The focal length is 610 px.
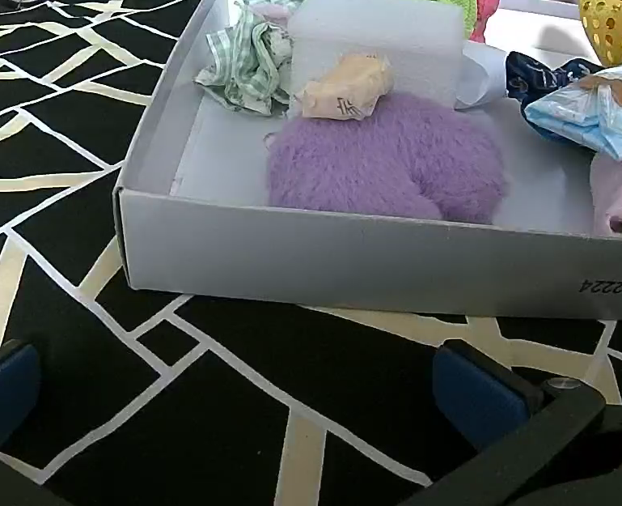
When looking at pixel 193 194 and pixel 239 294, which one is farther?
pixel 193 194

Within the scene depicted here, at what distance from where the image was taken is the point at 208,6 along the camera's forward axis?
27.9 centimetres

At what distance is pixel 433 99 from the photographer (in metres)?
0.195

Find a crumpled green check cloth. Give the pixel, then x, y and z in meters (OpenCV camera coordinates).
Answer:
[248,62], at (-0.025, -0.077, 0.238)

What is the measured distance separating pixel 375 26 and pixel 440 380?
0.128 metres

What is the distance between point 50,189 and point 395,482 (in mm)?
156

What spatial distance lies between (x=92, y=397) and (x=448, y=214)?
11.3 cm

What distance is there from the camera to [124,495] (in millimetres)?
127

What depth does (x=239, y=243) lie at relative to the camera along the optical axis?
16.0 cm

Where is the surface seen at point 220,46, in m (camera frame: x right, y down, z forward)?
(-0.036, -0.084, 0.235)

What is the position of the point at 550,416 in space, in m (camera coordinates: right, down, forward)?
(0.036, 0.025, 0.084)

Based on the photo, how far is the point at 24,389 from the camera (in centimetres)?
12.2

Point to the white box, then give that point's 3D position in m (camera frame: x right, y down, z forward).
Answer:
(446, 261), at (0.037, 0.002, 0.162)

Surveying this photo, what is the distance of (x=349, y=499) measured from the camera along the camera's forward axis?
0.133 m

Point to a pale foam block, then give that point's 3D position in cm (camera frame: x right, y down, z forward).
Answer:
(378, 38), at (2.4, -7.4, 20.0)

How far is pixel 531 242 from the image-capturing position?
15.6 cm

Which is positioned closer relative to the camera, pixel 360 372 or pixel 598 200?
pixel 360 372

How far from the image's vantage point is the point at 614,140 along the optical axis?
171mm

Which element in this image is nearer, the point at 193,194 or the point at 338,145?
the point at 338,145

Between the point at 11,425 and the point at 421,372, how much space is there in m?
0.105
